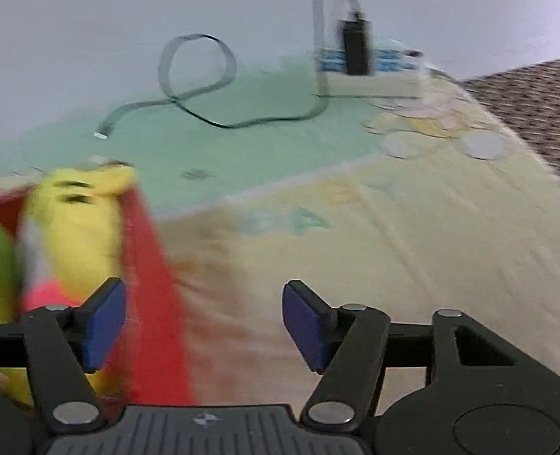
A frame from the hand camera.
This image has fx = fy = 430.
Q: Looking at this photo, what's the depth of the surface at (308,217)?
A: 430 mm.
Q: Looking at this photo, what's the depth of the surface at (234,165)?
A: 508 mm.
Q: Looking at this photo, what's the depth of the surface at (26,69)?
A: 568 mm.
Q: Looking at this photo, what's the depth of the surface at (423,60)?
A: 566 mm.
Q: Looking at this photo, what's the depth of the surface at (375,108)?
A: 557 mm.
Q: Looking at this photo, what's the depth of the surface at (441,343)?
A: 82 mm.
